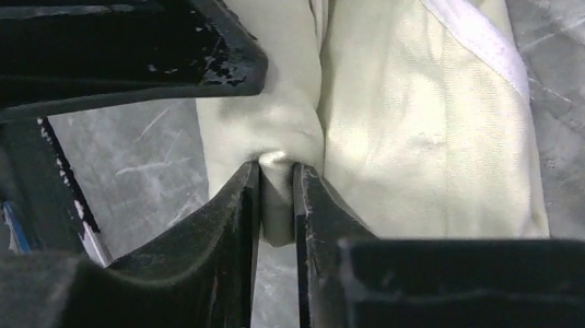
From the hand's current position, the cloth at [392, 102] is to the right.
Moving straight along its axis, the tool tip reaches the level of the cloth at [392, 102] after 0.2in.
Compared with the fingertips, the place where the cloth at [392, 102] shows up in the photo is higher.
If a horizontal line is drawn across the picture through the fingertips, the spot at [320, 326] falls below it.
